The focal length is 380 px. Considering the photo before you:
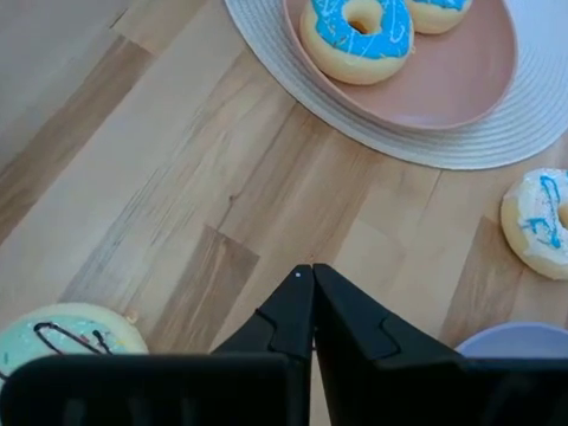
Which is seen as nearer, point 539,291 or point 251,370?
point 251,370

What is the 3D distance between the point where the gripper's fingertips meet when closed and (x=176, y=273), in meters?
0.14

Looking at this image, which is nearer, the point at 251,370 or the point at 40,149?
the point at 251,370

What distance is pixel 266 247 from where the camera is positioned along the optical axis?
0.25m

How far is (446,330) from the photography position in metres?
0.26

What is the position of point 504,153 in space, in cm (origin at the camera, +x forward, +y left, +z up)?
(31.0, -17.8, 4.8)

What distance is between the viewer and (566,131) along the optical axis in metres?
0.34

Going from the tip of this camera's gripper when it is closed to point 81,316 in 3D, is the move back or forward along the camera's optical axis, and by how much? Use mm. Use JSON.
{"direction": "forward", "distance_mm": 76}

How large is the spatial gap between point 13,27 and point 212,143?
0.15m

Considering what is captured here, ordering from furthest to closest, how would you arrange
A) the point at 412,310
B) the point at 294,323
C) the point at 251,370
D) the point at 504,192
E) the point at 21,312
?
the point at 504,192 > the point at 412,310 > the point at 21,312 > the point at 294,323 > the point at 251,370

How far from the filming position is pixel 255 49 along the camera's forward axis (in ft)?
0.93

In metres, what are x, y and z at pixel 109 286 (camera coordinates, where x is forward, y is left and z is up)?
(0.218, 0.100, -0.042)

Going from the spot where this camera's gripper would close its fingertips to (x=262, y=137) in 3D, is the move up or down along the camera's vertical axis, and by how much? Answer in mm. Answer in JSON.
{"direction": "up", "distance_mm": 72}

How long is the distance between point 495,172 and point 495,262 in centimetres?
7.3

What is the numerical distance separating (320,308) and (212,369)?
5.4cm

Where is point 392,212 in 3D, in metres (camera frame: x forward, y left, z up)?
(0.274, -0.077, 0.000)

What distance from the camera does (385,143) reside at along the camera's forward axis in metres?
0.29

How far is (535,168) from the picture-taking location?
31.6 centimetres

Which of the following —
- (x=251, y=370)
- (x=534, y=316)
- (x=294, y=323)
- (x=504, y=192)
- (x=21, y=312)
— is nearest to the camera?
(x=251, y=370)

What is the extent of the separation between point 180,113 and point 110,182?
65 mm

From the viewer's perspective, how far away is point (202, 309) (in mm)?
226

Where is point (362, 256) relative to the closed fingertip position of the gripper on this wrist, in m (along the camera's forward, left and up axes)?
(0.150, -0.044, -0.009)

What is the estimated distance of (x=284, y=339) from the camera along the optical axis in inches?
2.51

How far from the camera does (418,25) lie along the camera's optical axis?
0.982 feet

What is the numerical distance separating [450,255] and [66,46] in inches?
11.80

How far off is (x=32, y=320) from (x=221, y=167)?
0.14m

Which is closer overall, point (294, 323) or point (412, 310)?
point (294, 323)
